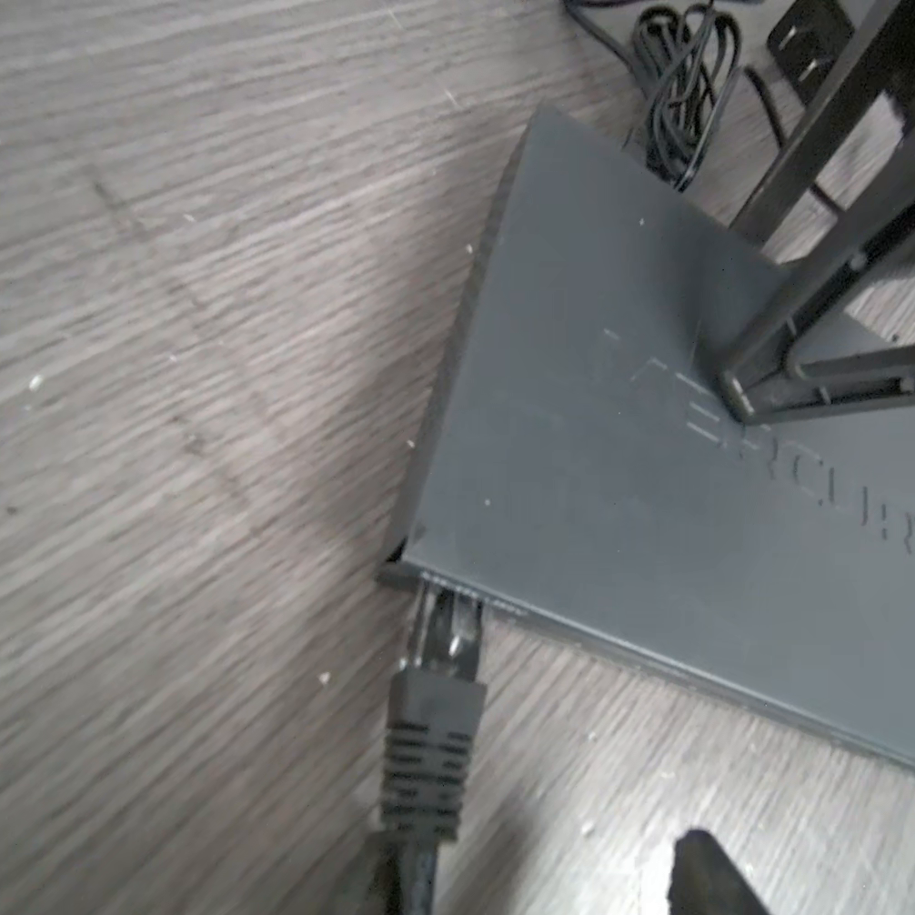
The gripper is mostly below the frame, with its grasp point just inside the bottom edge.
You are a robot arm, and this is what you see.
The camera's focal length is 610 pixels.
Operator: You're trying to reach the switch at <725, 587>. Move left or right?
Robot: Right
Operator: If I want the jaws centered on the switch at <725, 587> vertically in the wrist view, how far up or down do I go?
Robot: 0.9 inches up
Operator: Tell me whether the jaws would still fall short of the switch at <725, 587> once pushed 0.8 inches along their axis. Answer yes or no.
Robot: Yes
